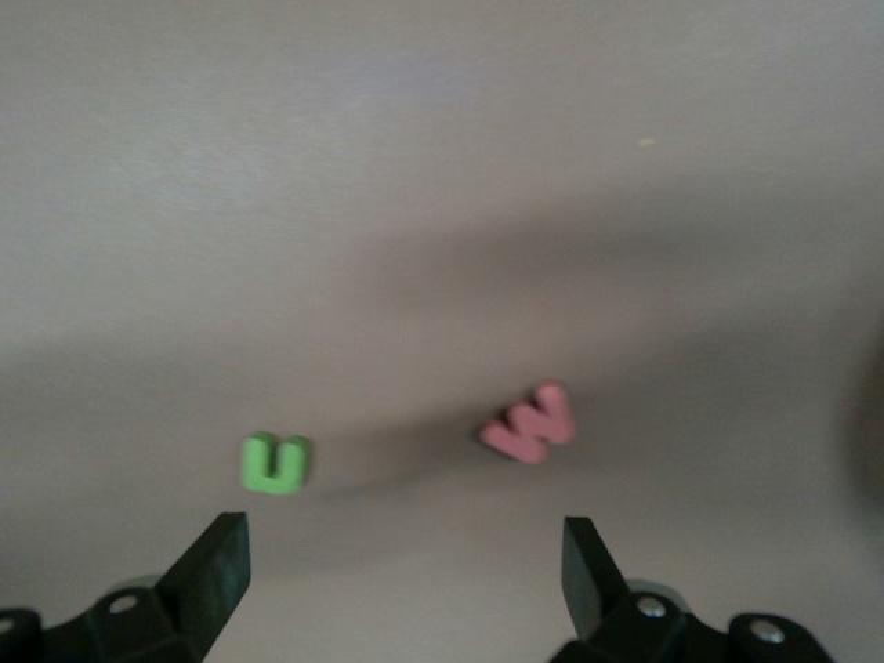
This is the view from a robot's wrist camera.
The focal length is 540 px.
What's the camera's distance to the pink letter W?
0.213 m
